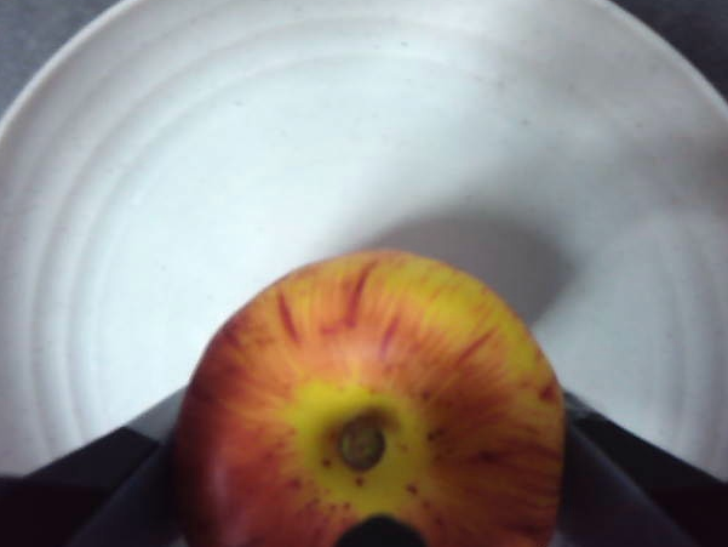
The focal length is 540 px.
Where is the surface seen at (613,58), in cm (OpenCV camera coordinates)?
(5.5, -4.7, 12.0)

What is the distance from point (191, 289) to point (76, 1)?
82 mm

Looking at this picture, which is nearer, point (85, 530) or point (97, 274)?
point (85, 530)

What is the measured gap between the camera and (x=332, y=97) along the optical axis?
137 mm

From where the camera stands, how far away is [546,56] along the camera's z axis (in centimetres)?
12.5

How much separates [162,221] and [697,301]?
0.449 ft

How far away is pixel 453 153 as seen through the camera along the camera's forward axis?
13.7 centimetres

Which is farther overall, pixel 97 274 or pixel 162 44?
pixel 97 274

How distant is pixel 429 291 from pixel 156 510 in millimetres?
53

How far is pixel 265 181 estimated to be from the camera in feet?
0.47

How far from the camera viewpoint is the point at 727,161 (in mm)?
120

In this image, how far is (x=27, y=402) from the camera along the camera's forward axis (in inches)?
5.84

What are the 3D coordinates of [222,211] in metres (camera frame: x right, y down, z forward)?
(-0.037, -0.016, 0.145)

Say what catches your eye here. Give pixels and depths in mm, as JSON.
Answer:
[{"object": "plate", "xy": [156, 163], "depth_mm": 140}, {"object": "apple", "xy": [368, 406], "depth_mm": 83}]

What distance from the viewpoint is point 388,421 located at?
83mm

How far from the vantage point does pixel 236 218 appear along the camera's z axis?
5.71 inches

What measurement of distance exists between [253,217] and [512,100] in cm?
7.2

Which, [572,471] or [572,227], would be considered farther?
[572,227]
